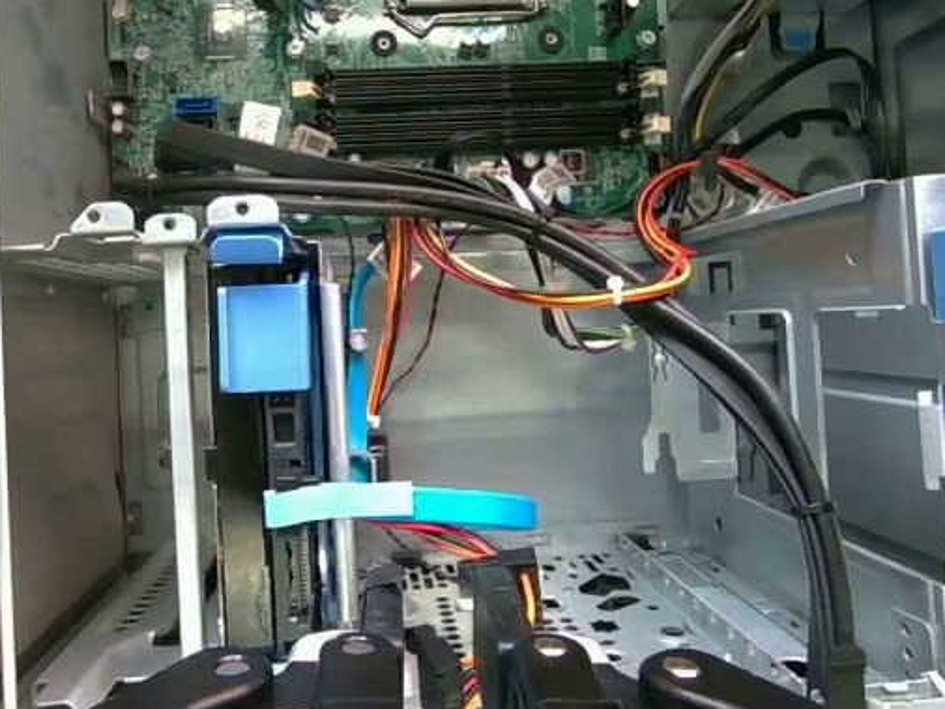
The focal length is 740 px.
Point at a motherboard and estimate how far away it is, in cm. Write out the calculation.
Position in the image: (444, 6)
Opposite edges: (109, 31), (655, 31)
Size in pixels = 655 − 109 = 546 px
Actual size ≈ 24.4 cm
Distance = focal length × actual size ÷ size in pixels = 740 × 24.4 ÷ 546 = 33.1 cm
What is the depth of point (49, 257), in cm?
19.9
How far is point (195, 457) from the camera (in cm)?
18.7
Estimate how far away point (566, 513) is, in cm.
34.1
